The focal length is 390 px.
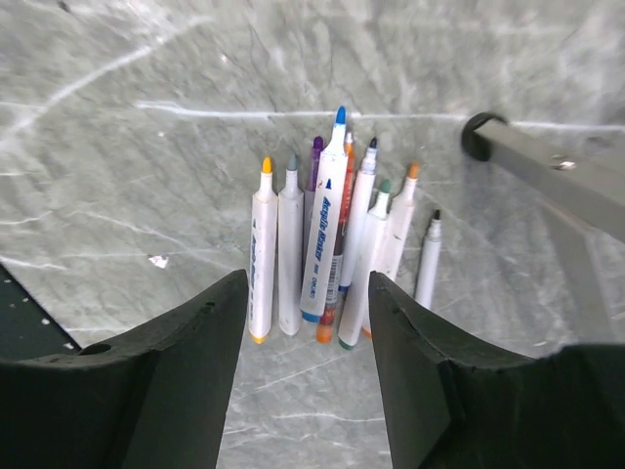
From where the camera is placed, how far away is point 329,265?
0.641 feet

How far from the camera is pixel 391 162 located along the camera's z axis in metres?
0.194

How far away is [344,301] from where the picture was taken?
9.19 inches

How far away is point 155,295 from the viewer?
21.6 cm

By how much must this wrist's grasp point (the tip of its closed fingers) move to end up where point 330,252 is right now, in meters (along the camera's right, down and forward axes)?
(0.011, -0.008, 0.043)

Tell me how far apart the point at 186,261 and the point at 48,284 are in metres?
0.075

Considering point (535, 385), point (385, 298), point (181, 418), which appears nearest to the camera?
point (535, 385)

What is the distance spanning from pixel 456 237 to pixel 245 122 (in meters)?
0.133

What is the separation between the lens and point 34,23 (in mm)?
148

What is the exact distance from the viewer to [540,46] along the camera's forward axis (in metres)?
0.174

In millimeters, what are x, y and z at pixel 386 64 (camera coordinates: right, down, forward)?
(30, -75, 171)

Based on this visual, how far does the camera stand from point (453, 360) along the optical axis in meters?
0.067

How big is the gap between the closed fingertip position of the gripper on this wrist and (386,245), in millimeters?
71

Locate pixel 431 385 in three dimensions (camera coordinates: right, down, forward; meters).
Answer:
(0.019, 0.026, 0.064)

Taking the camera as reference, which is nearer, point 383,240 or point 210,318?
point 210,318

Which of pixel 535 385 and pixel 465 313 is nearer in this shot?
pixel 535 385

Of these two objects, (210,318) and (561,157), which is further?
(561,157)

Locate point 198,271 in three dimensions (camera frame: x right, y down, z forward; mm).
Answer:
(-67, 21, 211)

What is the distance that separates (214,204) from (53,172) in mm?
74

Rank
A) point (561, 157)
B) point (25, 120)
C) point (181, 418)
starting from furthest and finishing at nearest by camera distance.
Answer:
point (25, 120)
point (561, 157)
point (181, 418)

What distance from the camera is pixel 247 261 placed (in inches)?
8.35

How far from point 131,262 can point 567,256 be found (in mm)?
209

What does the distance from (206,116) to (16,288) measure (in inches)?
5.56

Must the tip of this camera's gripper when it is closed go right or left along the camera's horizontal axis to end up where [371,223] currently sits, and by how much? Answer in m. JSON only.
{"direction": "right", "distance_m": 0.032}

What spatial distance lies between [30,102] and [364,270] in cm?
17.3

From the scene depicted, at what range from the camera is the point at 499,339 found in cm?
26.8

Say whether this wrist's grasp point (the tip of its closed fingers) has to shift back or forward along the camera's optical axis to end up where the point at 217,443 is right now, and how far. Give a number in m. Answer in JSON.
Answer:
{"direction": "back", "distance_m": 0.040}
